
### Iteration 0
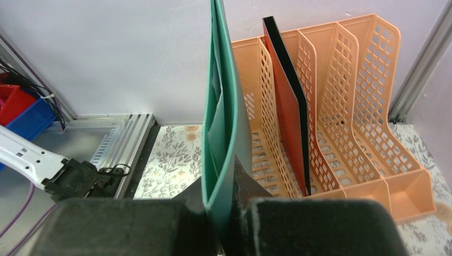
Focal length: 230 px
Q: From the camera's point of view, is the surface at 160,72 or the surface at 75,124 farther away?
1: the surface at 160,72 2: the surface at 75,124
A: 2: the surface at 75,124
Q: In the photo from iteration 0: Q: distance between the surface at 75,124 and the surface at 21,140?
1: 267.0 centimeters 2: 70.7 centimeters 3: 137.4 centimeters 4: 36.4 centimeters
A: 4: 36.4 centimeters

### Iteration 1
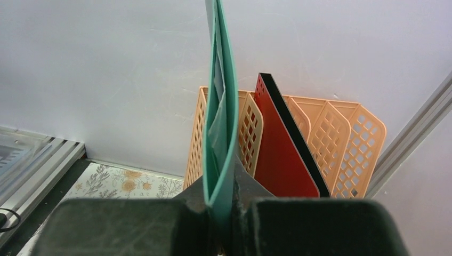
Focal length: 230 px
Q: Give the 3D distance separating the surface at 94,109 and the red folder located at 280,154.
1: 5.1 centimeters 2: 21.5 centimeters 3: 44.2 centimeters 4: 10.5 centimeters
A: 3: 44.2 centimeters
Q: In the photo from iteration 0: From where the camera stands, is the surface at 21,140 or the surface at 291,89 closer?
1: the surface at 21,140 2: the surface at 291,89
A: 2: the surface at 291,89
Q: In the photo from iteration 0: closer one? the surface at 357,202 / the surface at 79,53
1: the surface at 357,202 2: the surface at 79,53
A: 1: the surface at 357,202
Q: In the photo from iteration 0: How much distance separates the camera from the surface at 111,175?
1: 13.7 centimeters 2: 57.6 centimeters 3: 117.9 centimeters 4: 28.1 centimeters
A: 2: 57.6 centimeters
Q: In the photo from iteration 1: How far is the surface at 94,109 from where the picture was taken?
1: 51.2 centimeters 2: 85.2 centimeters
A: 1: 51.2 centimeters
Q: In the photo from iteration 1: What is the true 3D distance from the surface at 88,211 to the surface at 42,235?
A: 0.6 centimeters.
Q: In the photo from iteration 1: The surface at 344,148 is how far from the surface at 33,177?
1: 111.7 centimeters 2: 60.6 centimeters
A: 2: 60.6 centimeters
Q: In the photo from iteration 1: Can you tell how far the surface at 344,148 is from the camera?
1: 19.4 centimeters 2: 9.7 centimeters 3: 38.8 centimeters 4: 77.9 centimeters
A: 3: 38.8 centimeters
